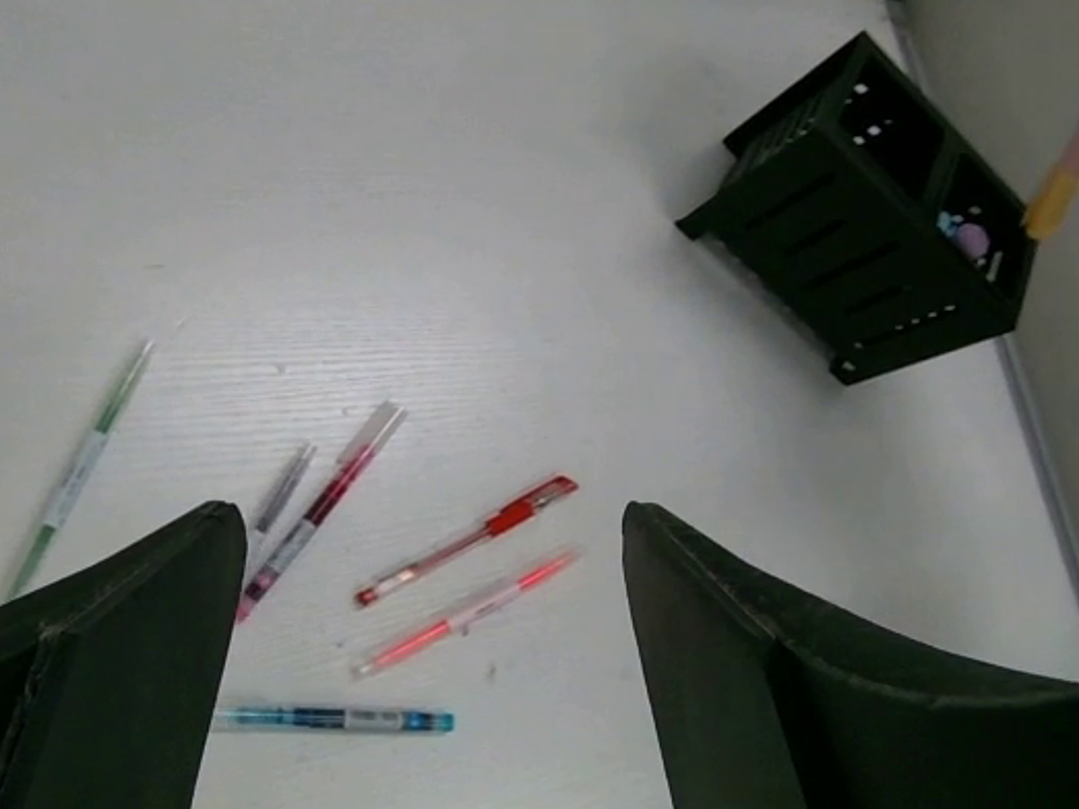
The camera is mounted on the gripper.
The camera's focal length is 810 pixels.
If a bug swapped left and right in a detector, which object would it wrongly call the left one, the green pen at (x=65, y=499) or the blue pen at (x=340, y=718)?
the blue pen

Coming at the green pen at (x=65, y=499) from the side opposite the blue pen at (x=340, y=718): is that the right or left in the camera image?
left

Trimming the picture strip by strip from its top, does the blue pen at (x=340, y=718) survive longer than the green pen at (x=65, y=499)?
yes

